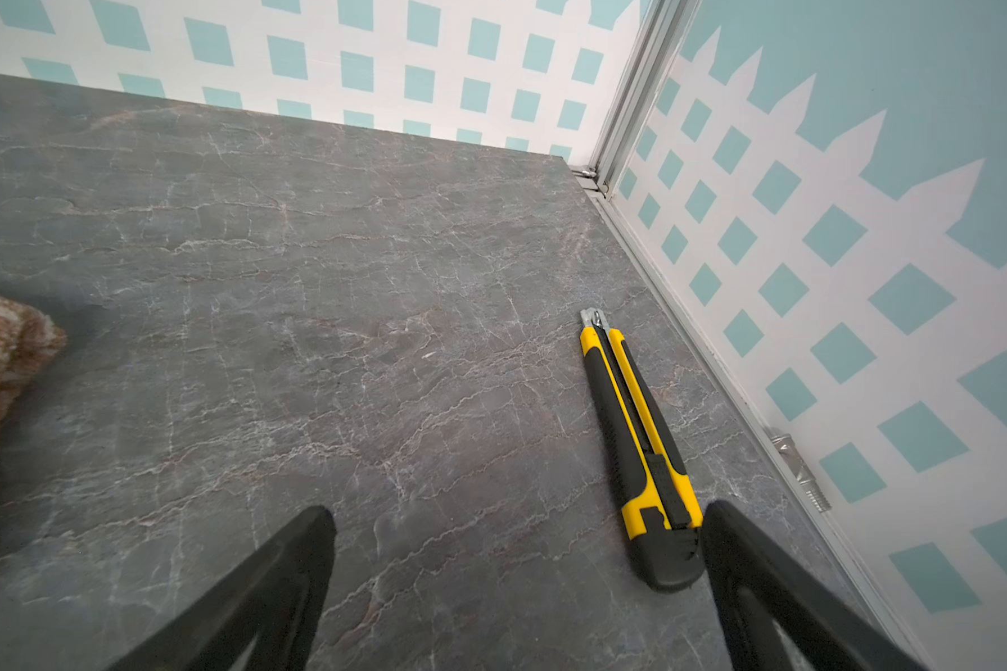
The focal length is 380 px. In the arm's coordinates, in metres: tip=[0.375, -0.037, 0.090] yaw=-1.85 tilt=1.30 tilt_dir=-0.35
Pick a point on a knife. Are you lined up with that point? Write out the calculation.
Knife: at (635, 428)
Going straight down, the gripper lands at: (468, 620)
Offset right in the image ≈ 0.084 m
Offset up in the image ≈ 0.084 m
Image right, in the arm's axes = (cos(yaw), sin(yaw)) = (cos(-1.85), sin(-1.85)) = (-0.276, -0.961)
Image up, in the arm's axes = (-sin(yaw), cos(yaw)) = (0.961, -0.276)
Move = offset right * image right + offset up * image up = 0.084 * (-0.276, -0.961) + 0.084 * (0.961, -0.276) = (0.058, -0.104) m
Target = tip + move = (0.375, -0.037) + (0.058, -0.104) = (0.433, -0.141) m
Length of the move = sqrt(0.058^2 + (-0.104)^2) = 0.119 m
Lined up (within 0.02 m)? 0.119 >= 0.02, so no
